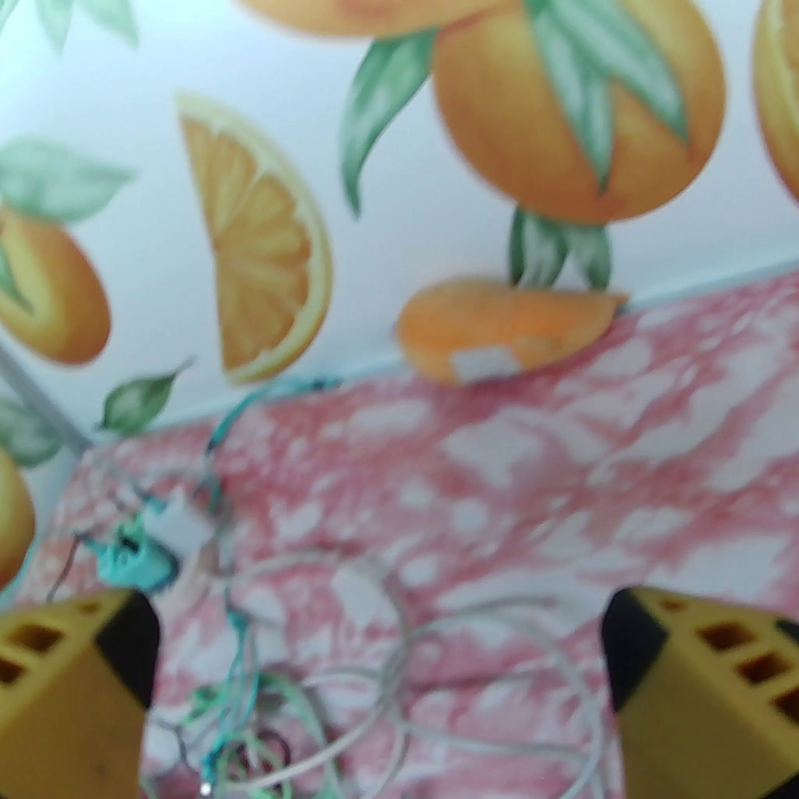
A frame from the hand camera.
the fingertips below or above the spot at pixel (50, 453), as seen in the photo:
below
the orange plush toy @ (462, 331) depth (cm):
42.6
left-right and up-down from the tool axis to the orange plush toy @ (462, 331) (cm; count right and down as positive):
6.5, 7.6
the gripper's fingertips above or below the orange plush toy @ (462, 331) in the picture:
below
